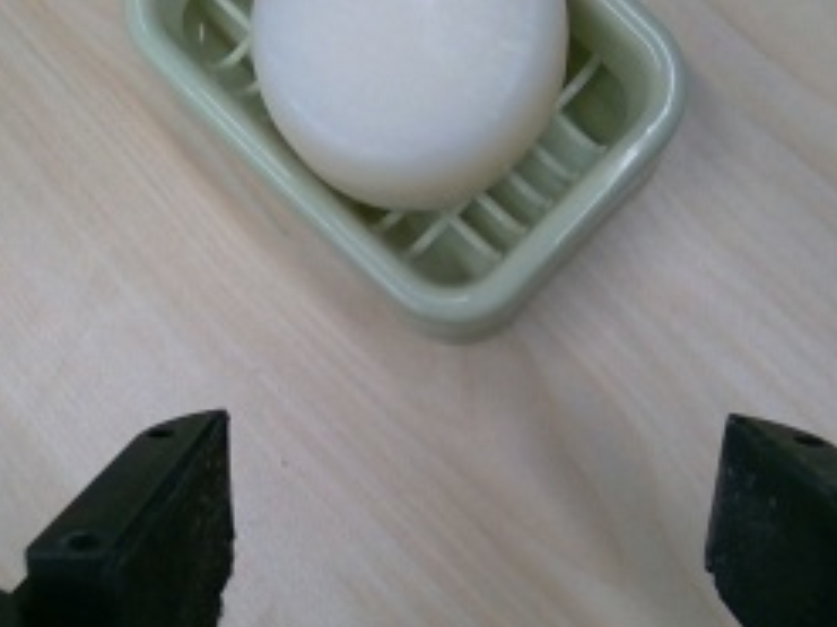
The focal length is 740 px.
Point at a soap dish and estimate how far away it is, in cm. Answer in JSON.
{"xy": [462, 259], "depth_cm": 18.4}
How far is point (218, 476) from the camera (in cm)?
9.6
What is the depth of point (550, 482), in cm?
19.2
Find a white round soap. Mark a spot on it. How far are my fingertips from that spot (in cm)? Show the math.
Where the fingertips would meet: at (457, 445), depth ≈ 11.2 cm
White round soap: at (411, 83), depth ≈ 14.4 cm
Forward = object depth - fingertip depth = 14.4 - 11.2 = 3.2 cm
Right of the fingertips ≈ -0.6 cm
Down from the fingertips ≈ -6.9 cm
Total distance = sqrt(forward^2 + right^2 + down^2) = sqrt(3.2^2 + (-0.6)^2 + (-6.9)^2) = 7.6 cm
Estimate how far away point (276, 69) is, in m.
0.15
